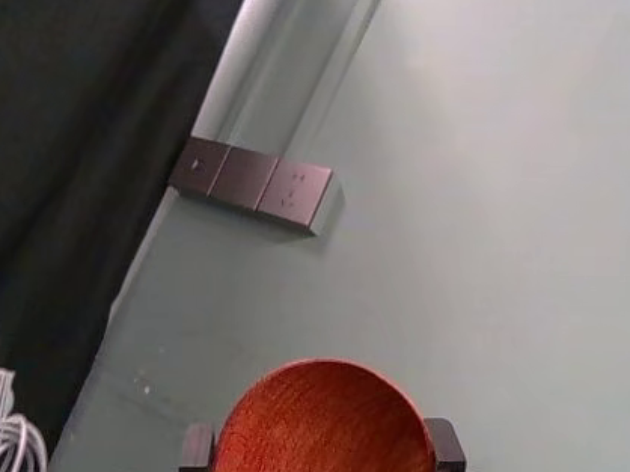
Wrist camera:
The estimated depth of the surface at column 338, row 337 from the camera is 766 millimeters.
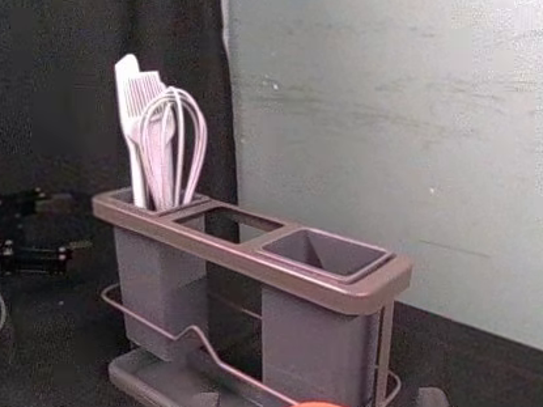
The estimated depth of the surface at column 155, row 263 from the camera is 365 millimeters.
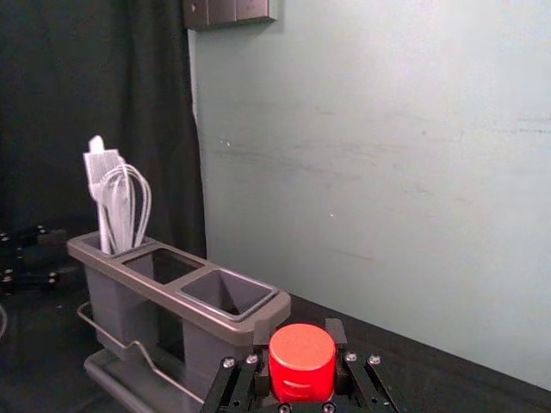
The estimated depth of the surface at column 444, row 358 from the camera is 424 millimeters.
